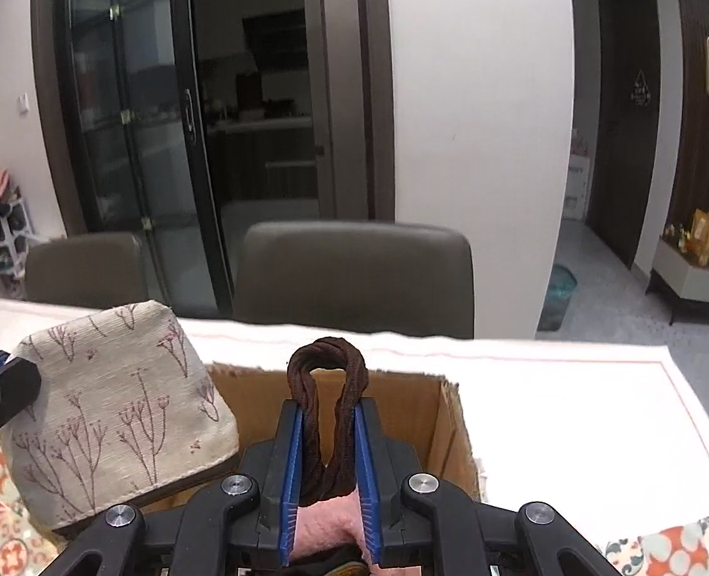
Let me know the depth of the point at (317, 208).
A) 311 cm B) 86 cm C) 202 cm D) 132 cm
A
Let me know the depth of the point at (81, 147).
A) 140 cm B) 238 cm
A
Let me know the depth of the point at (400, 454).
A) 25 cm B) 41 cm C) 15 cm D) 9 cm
D
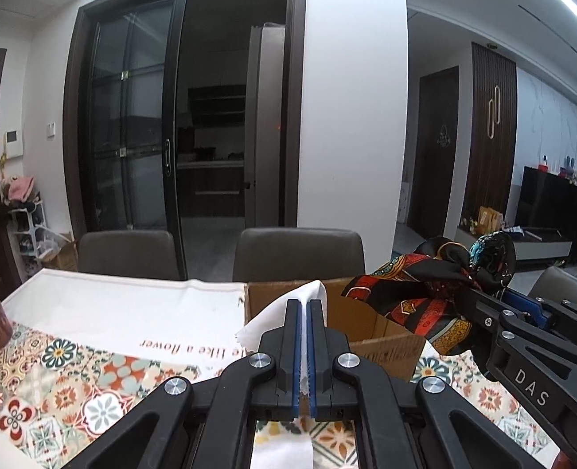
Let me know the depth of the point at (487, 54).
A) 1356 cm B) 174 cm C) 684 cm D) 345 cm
B
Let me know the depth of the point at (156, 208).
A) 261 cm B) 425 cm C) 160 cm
C
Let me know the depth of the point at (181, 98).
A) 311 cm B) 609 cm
A
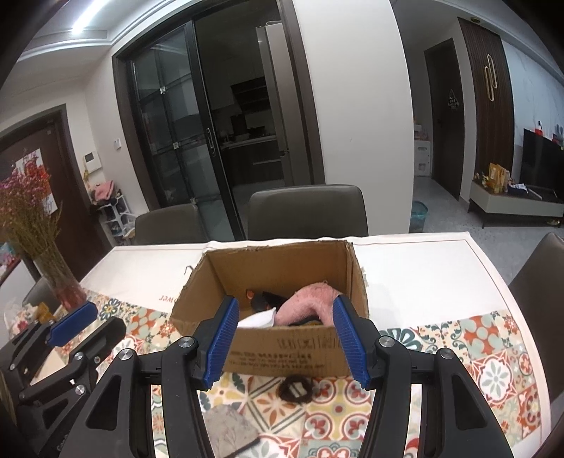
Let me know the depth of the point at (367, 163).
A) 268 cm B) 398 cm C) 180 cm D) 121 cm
D
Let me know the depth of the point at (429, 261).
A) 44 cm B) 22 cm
A
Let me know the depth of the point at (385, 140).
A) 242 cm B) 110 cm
B
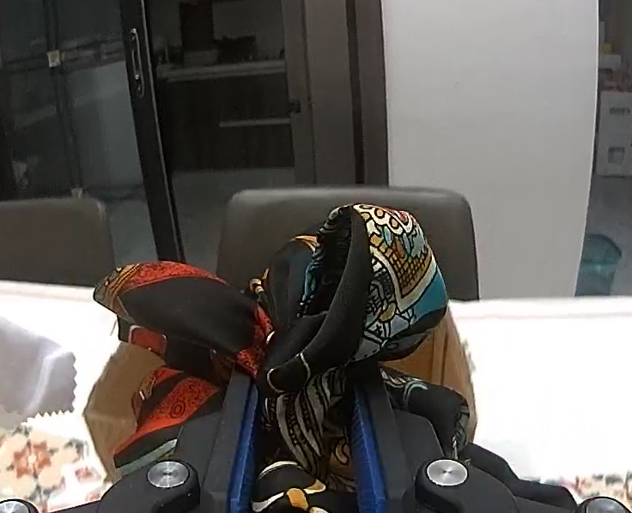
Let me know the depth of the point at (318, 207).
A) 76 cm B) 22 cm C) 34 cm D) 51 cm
A
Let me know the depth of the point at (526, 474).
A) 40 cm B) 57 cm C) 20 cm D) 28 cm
A
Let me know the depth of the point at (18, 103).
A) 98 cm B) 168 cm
B
